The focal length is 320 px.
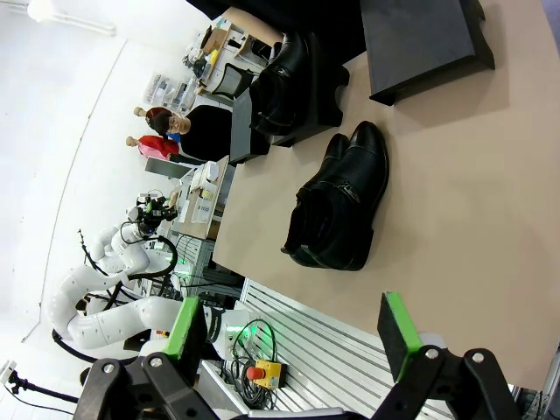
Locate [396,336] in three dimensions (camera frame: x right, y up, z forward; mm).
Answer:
(49, -51, 121)

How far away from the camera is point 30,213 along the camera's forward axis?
382.4 centimetres

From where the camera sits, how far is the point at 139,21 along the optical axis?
14.754 feet

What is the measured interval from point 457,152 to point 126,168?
527.5cm

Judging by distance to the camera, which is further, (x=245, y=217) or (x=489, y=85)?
(x=245, y=217)

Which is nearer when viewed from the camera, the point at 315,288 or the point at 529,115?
the point at 529,115

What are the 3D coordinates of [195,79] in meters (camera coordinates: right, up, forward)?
(-1.599, 2.578, 5.430)

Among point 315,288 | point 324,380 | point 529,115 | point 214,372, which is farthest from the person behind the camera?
point 214,372

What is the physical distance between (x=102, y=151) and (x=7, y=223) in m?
2.014

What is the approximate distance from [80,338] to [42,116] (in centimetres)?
501.2

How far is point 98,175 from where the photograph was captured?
451.8cm

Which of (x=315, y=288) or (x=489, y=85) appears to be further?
(x=315, y=288)

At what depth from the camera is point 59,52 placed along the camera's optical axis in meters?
4.089

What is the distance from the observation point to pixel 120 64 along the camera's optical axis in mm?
4776

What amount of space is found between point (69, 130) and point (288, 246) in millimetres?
5284

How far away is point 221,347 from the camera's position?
3.391 ft

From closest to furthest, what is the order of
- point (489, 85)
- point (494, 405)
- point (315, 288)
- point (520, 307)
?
point (494, 405) < point (520, 307) < point (489, 85) < point (315, 288)

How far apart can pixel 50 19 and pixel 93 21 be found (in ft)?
3.131

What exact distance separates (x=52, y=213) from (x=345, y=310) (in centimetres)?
508.1

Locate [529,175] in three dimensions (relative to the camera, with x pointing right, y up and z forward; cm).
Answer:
(28.8, 4.7, 28.3)

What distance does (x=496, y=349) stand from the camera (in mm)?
266

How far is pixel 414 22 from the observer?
1.318 ft

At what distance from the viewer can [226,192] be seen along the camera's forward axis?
2.126m
